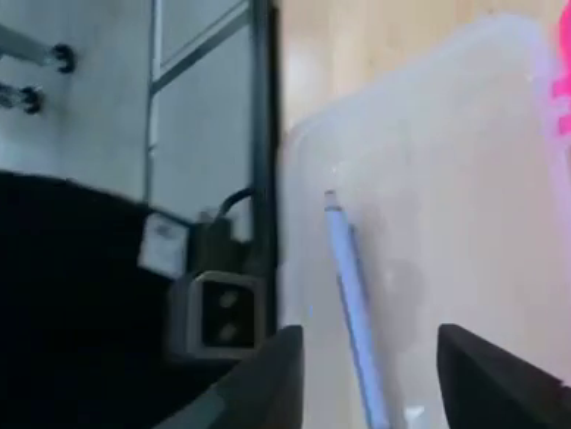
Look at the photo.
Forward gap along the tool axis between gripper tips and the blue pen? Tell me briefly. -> The blue pen: 11.1 centimeters.
